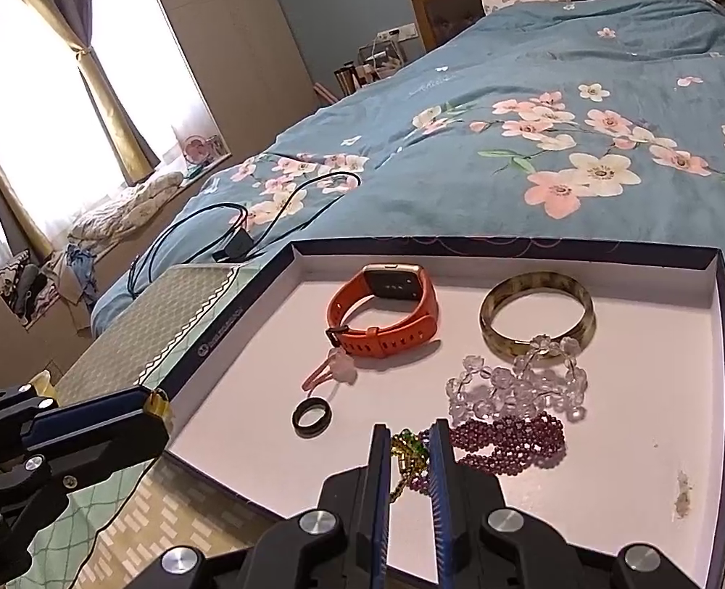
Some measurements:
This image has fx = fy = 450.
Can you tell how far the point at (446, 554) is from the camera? 7.0 centimeters
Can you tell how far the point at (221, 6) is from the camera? 217.4 centimeters
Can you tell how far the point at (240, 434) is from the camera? 24.6 centimeters
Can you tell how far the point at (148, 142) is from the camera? 231.6 centimeters
